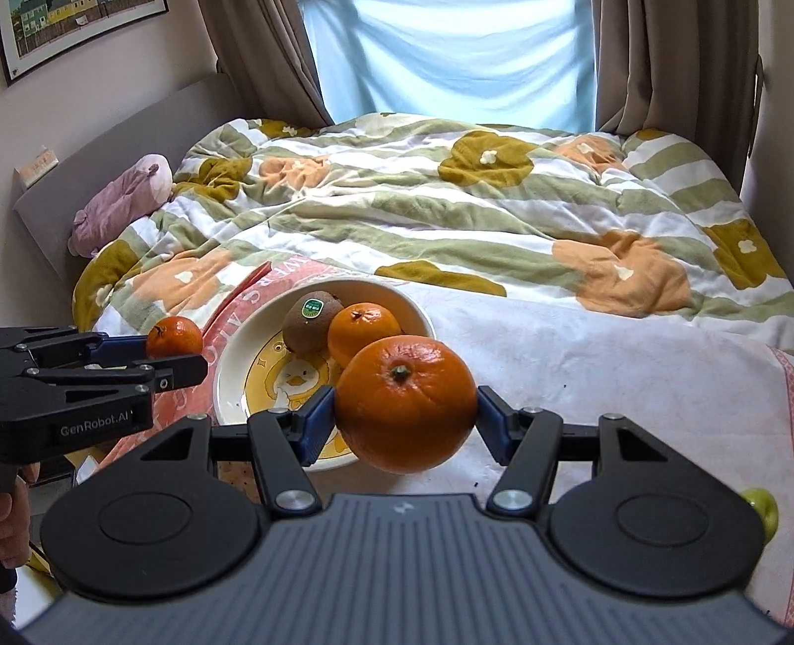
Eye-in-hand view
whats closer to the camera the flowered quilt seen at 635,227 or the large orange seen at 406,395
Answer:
large orange
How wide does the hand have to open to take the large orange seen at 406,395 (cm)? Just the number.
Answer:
4.9
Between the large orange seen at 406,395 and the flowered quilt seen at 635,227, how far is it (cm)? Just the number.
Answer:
76.8
